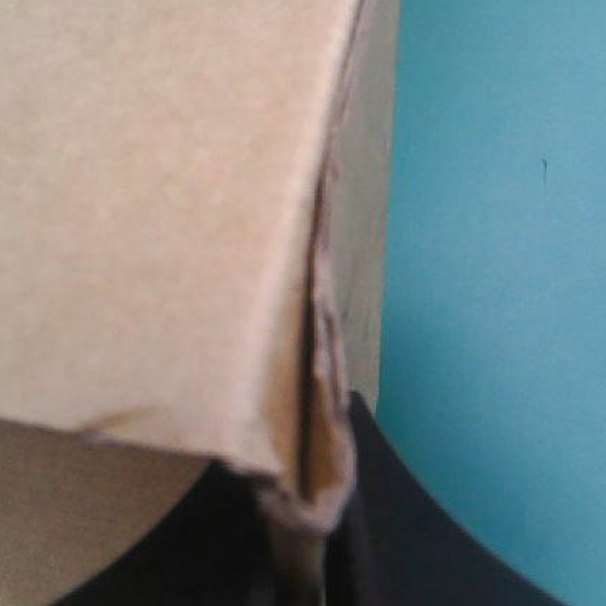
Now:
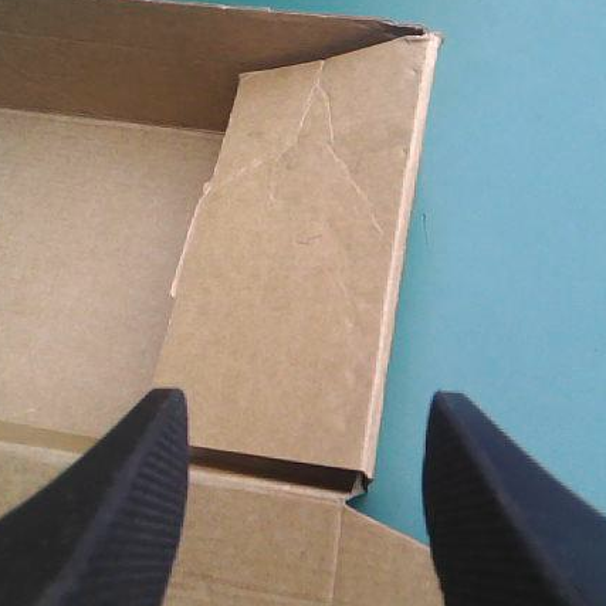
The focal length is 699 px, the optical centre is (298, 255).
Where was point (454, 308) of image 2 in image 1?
[570, 283]
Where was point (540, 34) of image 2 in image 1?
out of view
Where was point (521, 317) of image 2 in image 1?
out of view
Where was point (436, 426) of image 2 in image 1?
on the gripper
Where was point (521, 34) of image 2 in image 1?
out of view
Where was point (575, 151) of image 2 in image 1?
out of view
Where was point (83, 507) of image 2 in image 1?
on the gripper
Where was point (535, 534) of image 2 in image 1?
on the gripper
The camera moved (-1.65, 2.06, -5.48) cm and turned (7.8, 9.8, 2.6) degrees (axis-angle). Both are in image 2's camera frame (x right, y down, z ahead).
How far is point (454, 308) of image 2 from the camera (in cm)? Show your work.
In image 1: (570, 283)
Lens distortion: small
Corrected for the turn = (570, 283) rotated by (-7.8, -9.8, -2.6) degrees = (445, 366)
Disparity in y = 366 - 308 = 58 px
Pixels from centre = 366 - 255 = 111 px
Depth = (focal length · move down - pixels from centre · move ahead) / disparity = (699 · 2.06 - 111 · (-5.48)) / 58 = (1439.94 - (-608.28)) / 58 = 2048.22 / 58 = 35.3 cm
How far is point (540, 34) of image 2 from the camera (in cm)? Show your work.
In image 1: out of view, so can't triangulate
Depth by eye ≈ 40.2 cm
